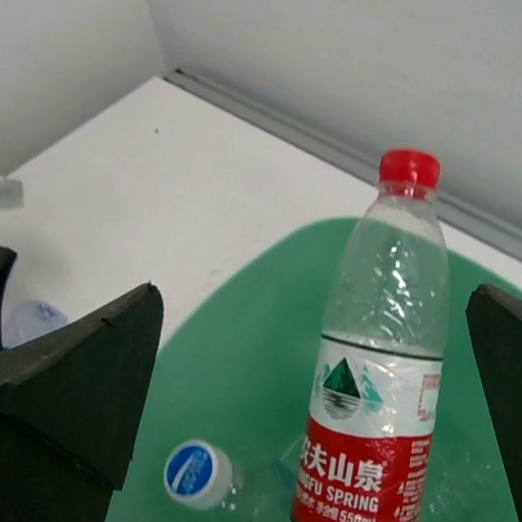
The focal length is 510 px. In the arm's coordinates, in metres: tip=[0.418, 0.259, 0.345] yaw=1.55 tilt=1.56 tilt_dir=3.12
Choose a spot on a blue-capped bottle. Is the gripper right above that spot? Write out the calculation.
Blue-capped bottle: at (198, 475)
Spot straight below the gripper: (327, 421)
Offset right in the image ≈ -0.065 m
Offset up in the image ≈ -0.014 m
Image right, in the arm's axes = (cos(yaw), sin(yaw)) = (cos(1.55), sin(1.55)) = (0.021, 1.000)
Image up, in the arm's axes = (-sin(yaw), cos(yaw)) = (-1.000, 0.021)
Move = offset right × image right + offset up × image up = -0.065 × (0.021, 1.000) + (-0.014) × (-1.000, 0.021) = (0.013, -0.065) m
Target = tip + move = (0.418, 0.259) + (0.013, -0.065) = (0.431, 0.194) m
Distance to move = √(0.013² + (-0.065)²) = 0.066 m
Lined up (within 0.02 m)? 0.066 ≥ 0.02, so no
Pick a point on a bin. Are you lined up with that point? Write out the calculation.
Bin: at (250, 333)
Spot straight below the gripper: (327, 421)
Offset right in the image ≈ -0.046 m
Offset up in the image ≈ 0.065 m
Image right, in the arm's axes = (cos(yaw), sin(yaw)) = (cos(1.55), sin(1.55)) = (0.021, 1.000)
Image up, in the arm's axes = (-sin(yaw), cos(yaw)) = (-1.000, 0.021)
Move = offset right × image right + offset up × image up = -0.046 × (0.021, 1.000) + 0.065 × (-1.000, 0.021) = (-0.066, -0.045) m
Target = tip + move = (0.418, 0.259) + (-0.066, -0.045) = (0.352, 0.214) m
Distance to move = √((-0.066)² + (-0.045)²) = 0.080 m
Lined up (within 0.02 m)? 0.080 ≥ 0.02, so no
